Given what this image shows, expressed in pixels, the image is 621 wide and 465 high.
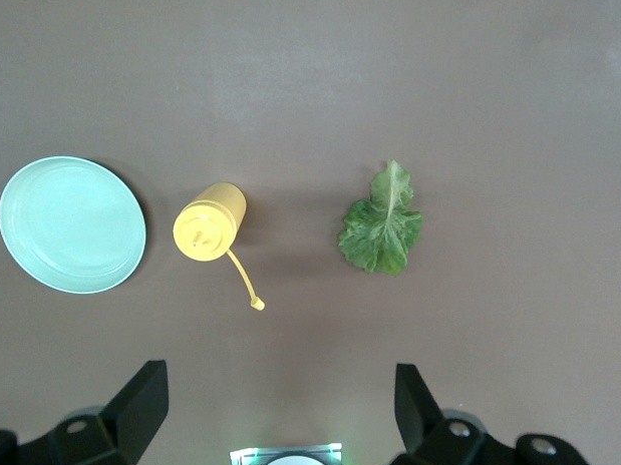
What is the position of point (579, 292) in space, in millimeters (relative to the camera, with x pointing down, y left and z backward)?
(98, -441, -631)

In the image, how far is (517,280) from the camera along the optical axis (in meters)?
0.620

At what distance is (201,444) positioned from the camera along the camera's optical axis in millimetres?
680

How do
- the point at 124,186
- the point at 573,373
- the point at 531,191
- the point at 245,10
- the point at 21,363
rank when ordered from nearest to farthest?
the point at 245,10 → the point at 124,186 → the point at 531,191 → the point at 21,363 → the point at 573,373

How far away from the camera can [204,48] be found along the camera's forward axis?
1.667 feet

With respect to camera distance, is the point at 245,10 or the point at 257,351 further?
the point at 257,351

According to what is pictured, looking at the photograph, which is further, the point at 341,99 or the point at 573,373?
the point at 573,373

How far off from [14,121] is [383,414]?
2.387ft

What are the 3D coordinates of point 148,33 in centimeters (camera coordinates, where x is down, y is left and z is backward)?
(-25.9, 21.0, -50.1)

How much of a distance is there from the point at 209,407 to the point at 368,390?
27.5 cm

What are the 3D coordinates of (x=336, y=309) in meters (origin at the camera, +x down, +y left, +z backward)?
(0.122, -0.042, -0.620)

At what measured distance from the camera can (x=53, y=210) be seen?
55.1 cm

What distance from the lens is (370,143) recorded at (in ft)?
1.809

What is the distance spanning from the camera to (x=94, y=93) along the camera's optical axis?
517 millimetres

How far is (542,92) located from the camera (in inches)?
21.33

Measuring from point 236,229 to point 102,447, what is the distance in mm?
343

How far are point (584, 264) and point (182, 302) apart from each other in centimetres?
64.3

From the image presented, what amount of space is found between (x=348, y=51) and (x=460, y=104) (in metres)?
0.174

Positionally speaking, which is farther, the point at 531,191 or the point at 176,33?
the point at 531,191

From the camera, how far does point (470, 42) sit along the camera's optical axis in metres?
0.520

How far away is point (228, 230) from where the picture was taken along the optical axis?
41.0 centimetres

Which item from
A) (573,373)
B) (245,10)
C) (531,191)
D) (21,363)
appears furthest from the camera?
(573,373)

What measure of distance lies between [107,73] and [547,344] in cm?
79.8
